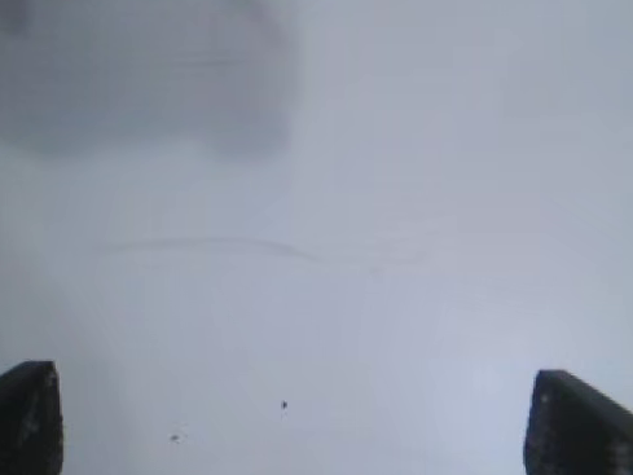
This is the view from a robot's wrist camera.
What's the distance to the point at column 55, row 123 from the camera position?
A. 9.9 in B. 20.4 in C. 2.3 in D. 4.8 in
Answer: A
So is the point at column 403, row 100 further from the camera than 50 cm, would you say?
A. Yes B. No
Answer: B
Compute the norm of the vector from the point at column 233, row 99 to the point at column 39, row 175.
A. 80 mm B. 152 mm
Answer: A
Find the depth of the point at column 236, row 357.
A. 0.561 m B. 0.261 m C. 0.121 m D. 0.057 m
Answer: B
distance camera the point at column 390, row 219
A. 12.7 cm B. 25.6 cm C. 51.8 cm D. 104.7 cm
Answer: B
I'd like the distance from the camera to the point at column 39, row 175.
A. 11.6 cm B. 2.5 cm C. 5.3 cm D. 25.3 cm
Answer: D
